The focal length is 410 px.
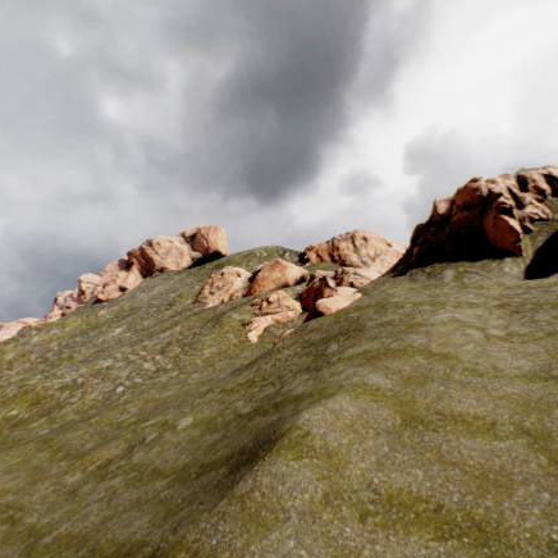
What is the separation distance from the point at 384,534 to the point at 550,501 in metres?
2.73

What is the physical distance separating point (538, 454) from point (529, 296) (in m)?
11.9

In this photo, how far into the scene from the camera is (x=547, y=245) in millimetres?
22330

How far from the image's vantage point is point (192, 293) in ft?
259

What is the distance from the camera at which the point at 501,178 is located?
90.6ft

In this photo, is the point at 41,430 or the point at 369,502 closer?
the point at 369,502

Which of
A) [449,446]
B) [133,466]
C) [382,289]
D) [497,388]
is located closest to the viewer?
[449,446]

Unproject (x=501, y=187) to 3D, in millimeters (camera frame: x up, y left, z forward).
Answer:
(5650, -13830, 25366)

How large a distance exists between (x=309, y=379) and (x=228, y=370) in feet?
49.2

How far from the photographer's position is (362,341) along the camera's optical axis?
17020 mm

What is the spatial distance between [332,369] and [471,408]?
231 inches

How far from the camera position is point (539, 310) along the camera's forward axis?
15.8 metres

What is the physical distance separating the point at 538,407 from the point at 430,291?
12.8 m

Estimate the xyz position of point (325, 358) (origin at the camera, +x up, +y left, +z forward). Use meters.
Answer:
(-3.43, -1.99, 17.41)

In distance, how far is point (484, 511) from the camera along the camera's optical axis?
22.2ft

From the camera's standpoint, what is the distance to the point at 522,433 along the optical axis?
28.6ft

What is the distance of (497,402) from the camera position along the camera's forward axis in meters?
10.1

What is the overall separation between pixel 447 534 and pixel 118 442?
16763mm

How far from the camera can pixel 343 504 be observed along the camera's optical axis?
748 cm

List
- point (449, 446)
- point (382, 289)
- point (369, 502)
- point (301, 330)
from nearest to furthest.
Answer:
1. point (369, 502)
2. point (449, 446)
3. point (301, 330)
4. point (382, 289)

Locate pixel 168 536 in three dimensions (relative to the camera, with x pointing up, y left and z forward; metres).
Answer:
(-5.13, 2.19, 8.16)

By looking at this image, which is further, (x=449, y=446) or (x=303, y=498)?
(x=449, y=446)

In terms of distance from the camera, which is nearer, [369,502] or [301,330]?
[369,502]
